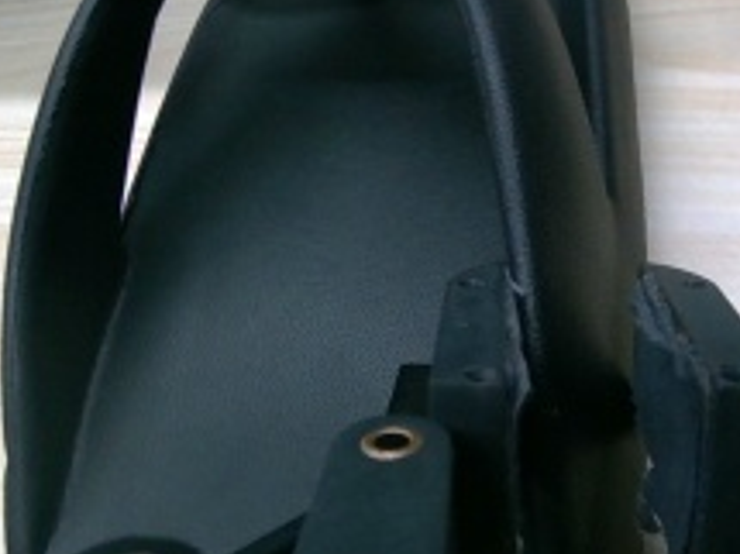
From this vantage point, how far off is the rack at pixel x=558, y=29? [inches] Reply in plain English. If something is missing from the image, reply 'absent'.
absent
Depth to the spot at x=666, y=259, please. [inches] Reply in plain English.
The distance between the camera and the spot at x=666, y=259 comes out to 5.5 in.
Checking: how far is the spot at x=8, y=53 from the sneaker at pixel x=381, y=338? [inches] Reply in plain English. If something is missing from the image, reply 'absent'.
absent
